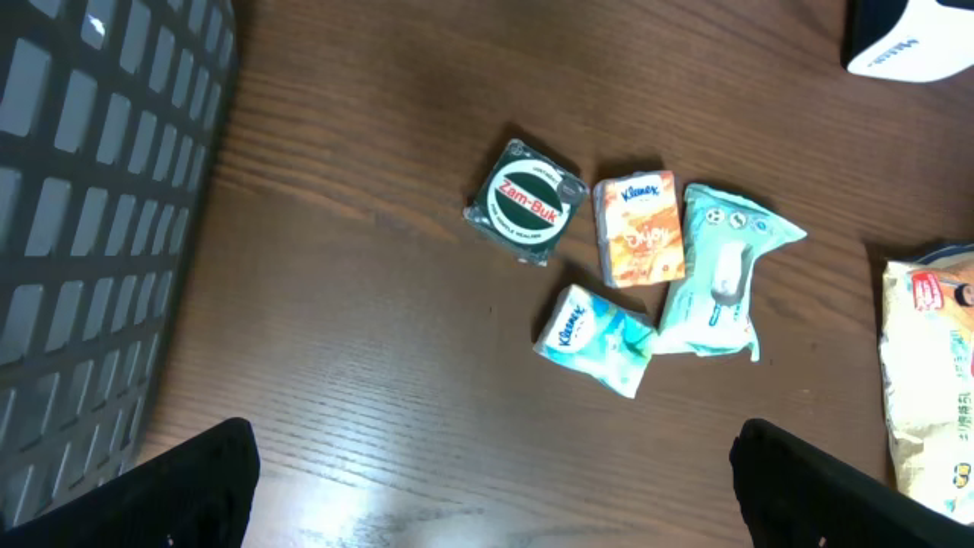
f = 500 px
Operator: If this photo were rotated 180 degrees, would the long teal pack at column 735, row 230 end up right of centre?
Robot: No.
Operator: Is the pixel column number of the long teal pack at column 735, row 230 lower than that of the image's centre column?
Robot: No.
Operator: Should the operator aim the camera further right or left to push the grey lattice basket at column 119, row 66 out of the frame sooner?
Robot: Right.
